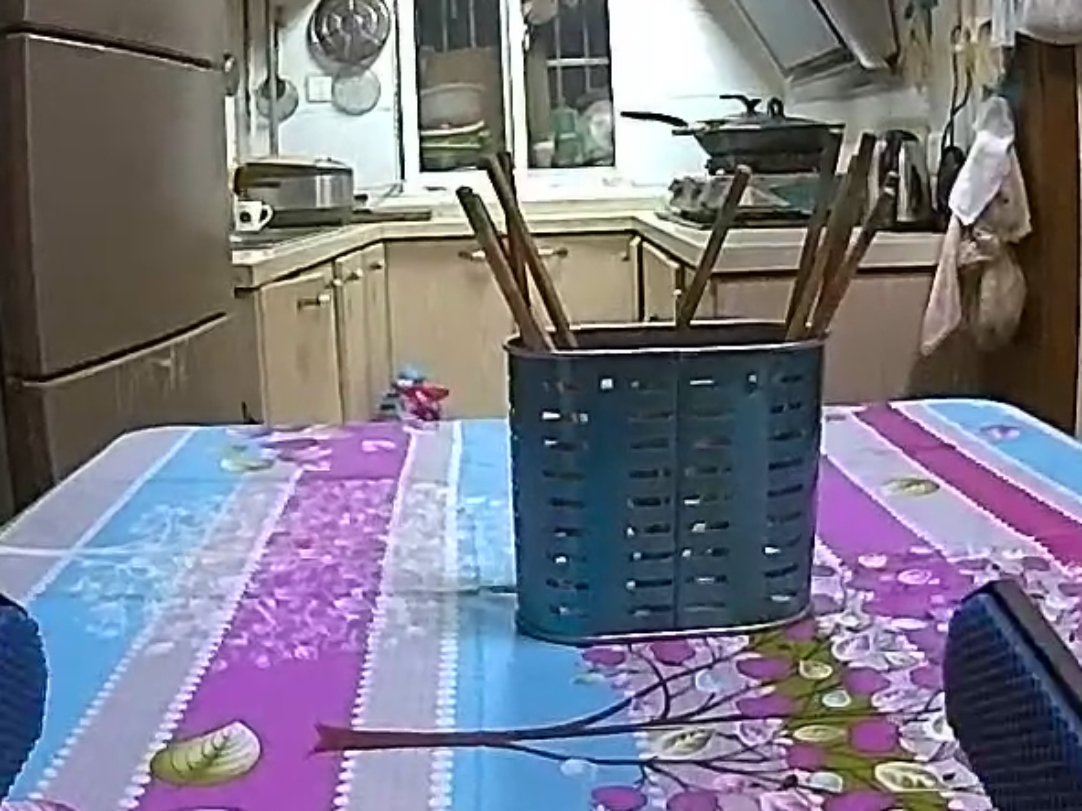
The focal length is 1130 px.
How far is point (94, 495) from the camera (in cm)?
76.4
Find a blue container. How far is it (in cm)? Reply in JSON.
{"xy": [660, 451], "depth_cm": 50.6}
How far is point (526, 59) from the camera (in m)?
4.02
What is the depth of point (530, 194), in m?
3.83
